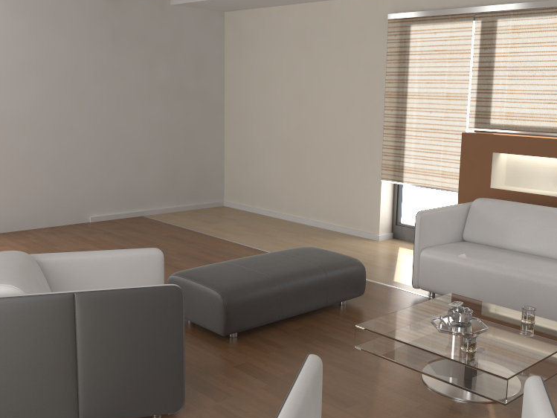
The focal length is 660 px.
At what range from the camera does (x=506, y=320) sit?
3.59m

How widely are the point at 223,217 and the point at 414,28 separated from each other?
324 cm

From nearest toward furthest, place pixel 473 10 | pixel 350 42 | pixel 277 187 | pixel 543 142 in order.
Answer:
pixel 543 142, pixel 473 10, pixel 350 42, pixel 277 187

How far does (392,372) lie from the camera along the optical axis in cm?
364

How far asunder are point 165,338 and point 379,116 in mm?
4341

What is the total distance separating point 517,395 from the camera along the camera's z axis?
9.71ft

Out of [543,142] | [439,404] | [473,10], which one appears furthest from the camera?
[473,10]

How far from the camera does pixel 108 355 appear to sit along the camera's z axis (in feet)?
9.61

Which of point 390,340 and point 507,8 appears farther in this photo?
point 507,8

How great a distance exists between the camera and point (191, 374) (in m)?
3.60

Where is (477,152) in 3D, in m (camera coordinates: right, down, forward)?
(1.78, -0.50, 5.81)

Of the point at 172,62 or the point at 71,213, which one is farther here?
the point at 172,62

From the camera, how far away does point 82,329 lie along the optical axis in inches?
113

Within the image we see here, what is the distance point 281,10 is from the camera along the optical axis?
7.68m

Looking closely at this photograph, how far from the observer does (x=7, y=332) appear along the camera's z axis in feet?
9.16

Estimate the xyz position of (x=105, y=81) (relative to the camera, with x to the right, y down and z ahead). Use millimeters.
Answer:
(-1945, -1436, 7548)

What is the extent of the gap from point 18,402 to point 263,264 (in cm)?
200

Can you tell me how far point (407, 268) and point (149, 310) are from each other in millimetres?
3340

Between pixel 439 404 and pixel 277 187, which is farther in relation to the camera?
pixel 277 187

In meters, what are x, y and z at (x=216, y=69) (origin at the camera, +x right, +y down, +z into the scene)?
(-0.80, -1.79, 8.51)

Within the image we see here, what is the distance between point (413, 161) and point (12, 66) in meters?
4.17

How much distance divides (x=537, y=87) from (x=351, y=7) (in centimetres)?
230

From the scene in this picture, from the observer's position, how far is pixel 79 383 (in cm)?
292
